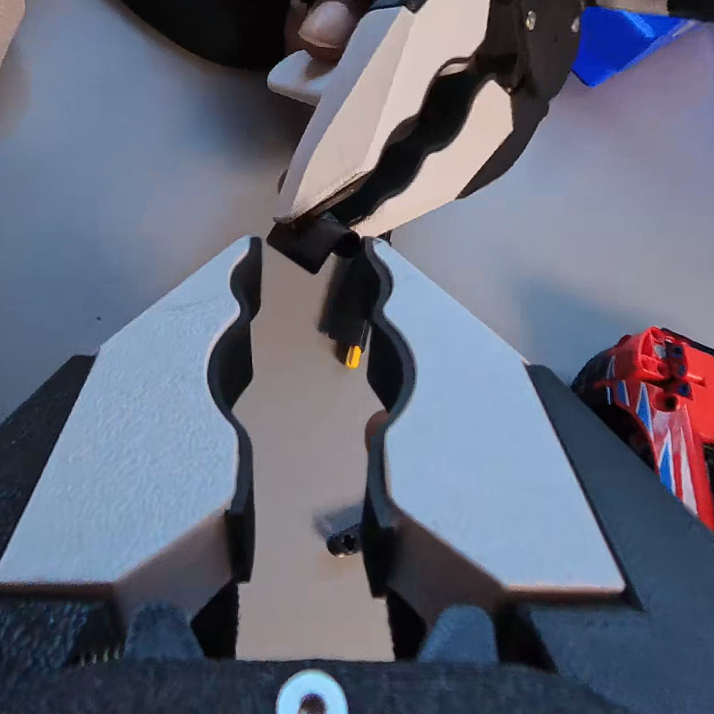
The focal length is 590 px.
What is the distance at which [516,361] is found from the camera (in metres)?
0.097

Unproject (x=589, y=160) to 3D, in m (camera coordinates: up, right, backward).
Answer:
(0.119, 0.136, -0.349)

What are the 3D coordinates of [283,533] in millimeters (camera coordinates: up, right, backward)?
(-54, -24, -194)

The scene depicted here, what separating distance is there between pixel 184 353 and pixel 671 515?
0.231 ft

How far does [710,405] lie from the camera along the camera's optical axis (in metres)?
0.233

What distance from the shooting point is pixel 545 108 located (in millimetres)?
225

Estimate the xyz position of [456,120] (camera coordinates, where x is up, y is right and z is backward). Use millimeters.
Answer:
(75, 31, -181)

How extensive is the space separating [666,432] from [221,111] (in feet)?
0.711

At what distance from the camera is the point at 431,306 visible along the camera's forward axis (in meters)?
0.108

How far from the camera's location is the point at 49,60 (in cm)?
21.7

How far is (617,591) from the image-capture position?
0.068 meters

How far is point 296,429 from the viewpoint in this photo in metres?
0.208

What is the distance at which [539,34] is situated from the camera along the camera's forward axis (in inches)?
7.73

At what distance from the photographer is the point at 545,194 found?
1.046 feet
